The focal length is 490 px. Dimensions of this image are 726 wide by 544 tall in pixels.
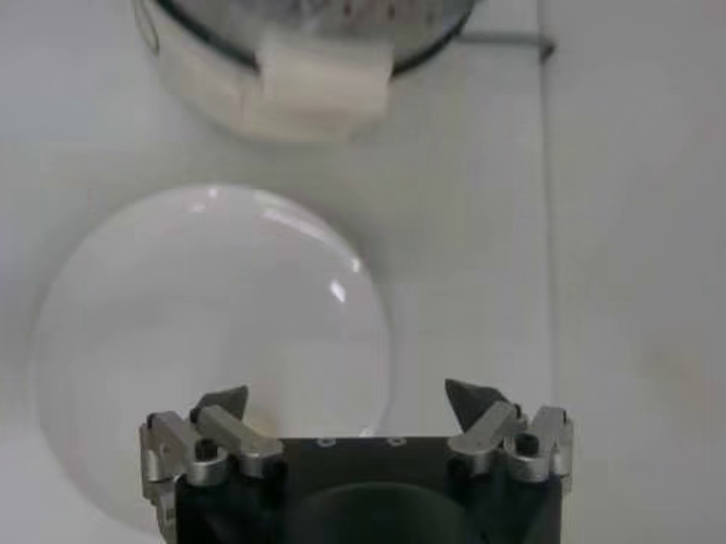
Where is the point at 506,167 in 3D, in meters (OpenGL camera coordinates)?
(0.162, 0.119, -0.571)

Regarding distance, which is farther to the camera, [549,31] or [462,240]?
[549,31]

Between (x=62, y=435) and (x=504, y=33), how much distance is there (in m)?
0.628

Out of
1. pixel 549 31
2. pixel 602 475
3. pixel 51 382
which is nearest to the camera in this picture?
pixel 51 382

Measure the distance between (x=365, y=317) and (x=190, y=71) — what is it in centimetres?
27.0

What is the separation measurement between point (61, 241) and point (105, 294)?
0.207 feet

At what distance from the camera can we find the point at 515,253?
0.563m

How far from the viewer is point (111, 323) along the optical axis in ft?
1.373

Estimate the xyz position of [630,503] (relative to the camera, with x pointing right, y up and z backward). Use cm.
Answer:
(24.4, -21.2, -45.6)

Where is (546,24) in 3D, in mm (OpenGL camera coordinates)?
(218, 296, -602)

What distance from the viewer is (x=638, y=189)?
0.466 metres

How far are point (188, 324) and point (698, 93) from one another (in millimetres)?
476

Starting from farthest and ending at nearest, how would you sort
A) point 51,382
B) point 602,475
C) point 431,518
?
point 602,475 > point 51,382 > point 431,518

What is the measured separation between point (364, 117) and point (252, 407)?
28.6 cm

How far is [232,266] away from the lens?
458mm

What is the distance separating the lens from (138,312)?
0.428 meters

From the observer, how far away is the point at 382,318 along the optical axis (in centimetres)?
49.2

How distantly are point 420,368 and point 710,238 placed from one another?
273 millimetres

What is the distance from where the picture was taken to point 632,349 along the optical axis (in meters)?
0.464

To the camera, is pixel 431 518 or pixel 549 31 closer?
pixel 431 518

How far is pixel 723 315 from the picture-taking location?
1.270ft

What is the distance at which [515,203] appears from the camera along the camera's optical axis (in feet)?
1.868

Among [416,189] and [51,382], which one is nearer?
[51,382]
